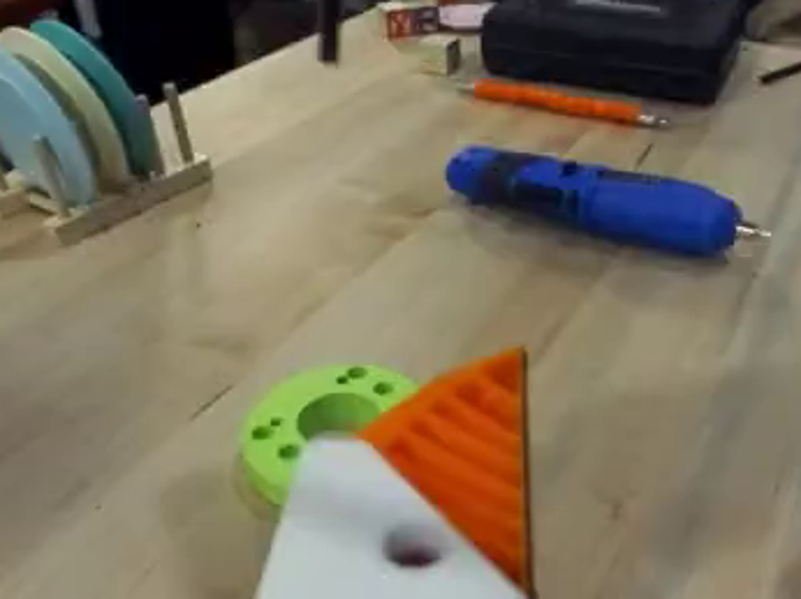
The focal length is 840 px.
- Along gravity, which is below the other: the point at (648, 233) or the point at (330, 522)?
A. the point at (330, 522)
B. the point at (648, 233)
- B.
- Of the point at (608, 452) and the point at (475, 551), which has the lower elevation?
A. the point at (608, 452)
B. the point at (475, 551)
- A.
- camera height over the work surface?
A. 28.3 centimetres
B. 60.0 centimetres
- A.
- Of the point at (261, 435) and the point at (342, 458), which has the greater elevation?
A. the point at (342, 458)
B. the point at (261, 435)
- A.
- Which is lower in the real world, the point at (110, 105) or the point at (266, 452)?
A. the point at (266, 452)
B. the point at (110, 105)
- A.
